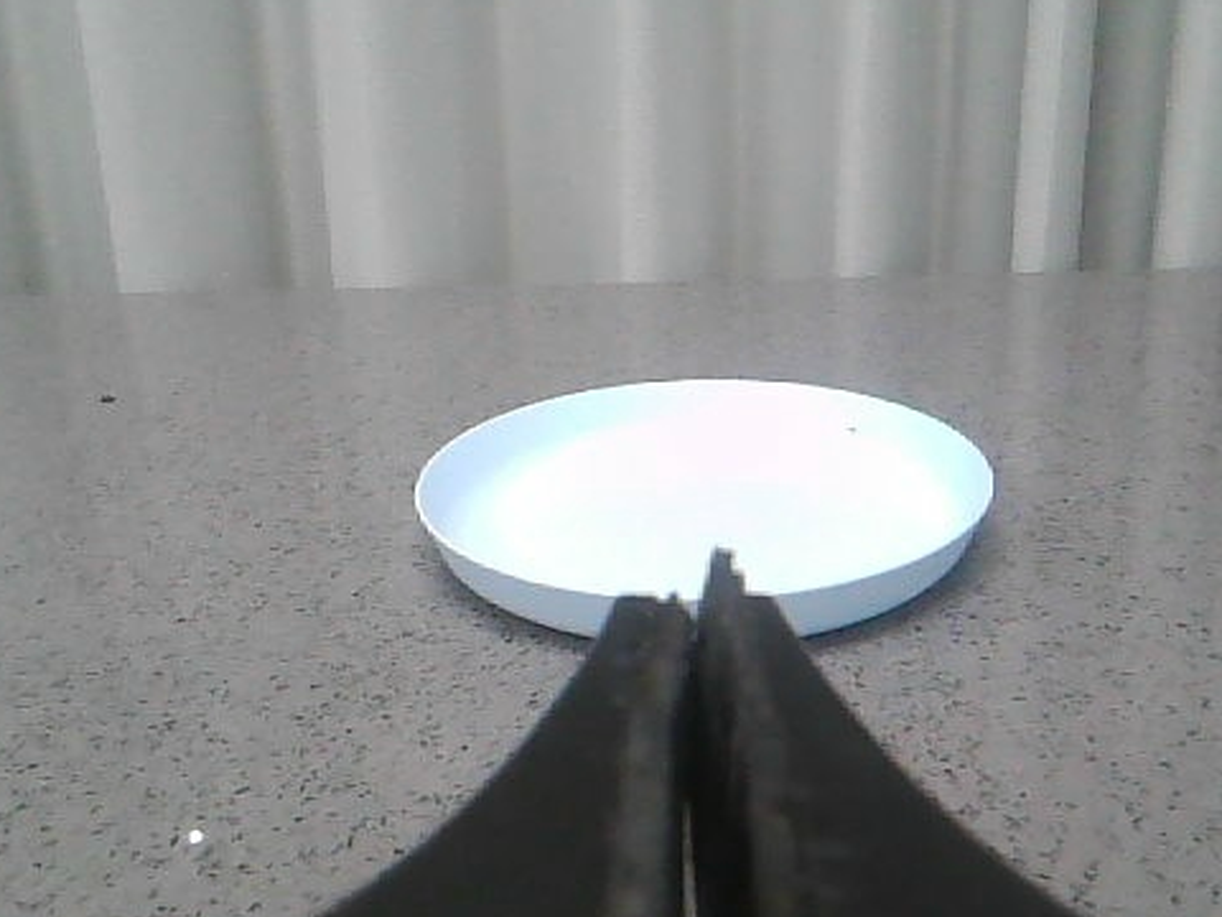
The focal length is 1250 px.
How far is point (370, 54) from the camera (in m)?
0.704
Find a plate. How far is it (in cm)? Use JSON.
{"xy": [581, 500], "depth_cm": 43.5}
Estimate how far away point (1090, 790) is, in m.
0.277
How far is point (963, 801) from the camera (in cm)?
27.5
